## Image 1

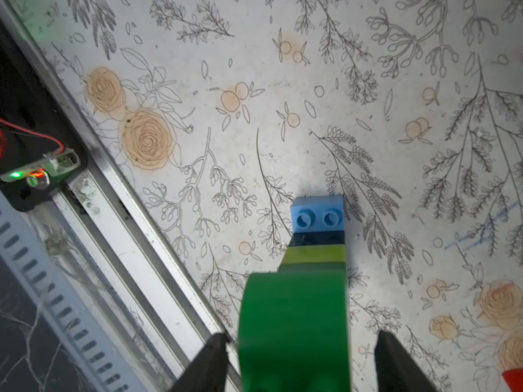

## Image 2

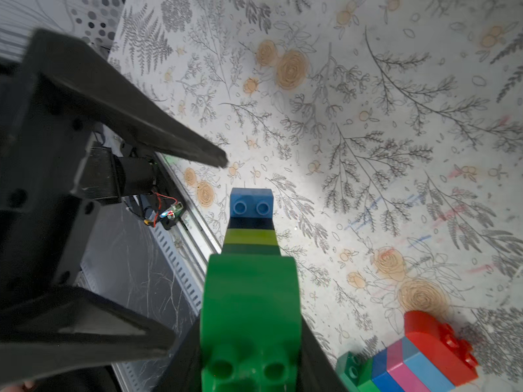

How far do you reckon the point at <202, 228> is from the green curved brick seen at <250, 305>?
30.2 cm

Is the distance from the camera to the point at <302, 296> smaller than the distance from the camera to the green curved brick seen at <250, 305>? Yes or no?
No

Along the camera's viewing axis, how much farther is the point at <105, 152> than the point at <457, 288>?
8.8 cm

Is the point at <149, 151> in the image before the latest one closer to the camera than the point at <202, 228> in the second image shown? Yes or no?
Yes

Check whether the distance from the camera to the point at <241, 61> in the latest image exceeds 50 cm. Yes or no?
No

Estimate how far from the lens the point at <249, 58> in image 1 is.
17.7 cm

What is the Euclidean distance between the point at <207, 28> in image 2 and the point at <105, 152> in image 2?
21.7 cm

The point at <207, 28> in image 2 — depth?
30.6 cm

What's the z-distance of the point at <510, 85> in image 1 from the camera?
14.0 cm

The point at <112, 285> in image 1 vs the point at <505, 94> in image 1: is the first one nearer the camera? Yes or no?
No

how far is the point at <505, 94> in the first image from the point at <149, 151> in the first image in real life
22.6 cm

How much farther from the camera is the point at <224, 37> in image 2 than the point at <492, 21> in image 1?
15.8 cm

